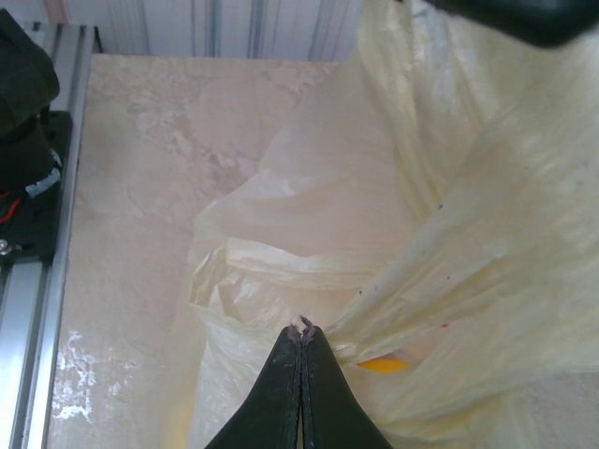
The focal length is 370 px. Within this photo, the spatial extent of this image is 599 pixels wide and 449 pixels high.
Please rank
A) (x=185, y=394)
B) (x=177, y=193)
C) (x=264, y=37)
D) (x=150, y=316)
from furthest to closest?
(x=264, y=37) → (x=177, y=193) → (x=150, y=316) → (x=185, y=394)

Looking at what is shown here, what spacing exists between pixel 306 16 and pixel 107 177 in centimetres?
44.6

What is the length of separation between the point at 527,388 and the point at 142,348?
0.333 m

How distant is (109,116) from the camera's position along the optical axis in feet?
1.460

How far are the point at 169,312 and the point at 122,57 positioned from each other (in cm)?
40.4

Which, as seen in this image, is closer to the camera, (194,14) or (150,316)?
(150,316)

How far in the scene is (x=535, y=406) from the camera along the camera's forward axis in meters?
0.320

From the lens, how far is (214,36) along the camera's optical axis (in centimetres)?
61.7

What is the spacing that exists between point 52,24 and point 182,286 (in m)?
0.487

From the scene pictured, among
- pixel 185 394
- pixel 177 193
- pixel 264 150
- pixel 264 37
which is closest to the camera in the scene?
pixel 185 394

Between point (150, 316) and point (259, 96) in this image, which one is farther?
point (259, 96)

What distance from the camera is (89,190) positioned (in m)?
0.373

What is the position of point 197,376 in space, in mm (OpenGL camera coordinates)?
(-75, -116, -275)

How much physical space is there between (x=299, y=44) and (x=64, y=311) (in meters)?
0.574

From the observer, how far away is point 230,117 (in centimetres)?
48.4

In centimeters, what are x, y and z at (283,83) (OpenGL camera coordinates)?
(-2.1, 20.9, -55.6)

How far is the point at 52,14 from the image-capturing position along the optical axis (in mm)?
536

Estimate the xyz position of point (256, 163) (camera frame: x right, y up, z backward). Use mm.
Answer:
(-48, 70, -441)

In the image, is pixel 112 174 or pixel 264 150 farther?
pixel 264 150

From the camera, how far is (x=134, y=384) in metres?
0.273

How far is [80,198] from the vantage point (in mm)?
364

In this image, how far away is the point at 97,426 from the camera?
25.3cm
